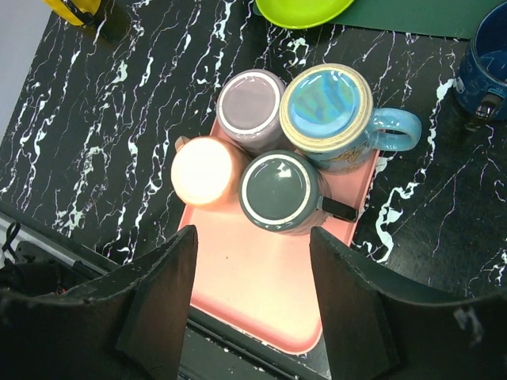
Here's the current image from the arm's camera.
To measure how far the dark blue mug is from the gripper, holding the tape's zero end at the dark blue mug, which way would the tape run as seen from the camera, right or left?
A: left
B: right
A
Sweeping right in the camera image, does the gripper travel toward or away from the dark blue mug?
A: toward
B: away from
A
